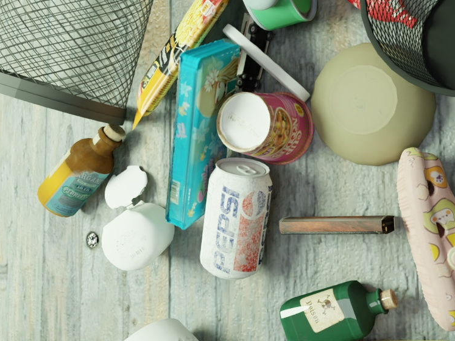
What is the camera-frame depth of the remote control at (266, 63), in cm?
69.7
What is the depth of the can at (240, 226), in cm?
69.4
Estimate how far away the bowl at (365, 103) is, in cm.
66.4
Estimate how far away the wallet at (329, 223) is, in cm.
65.8
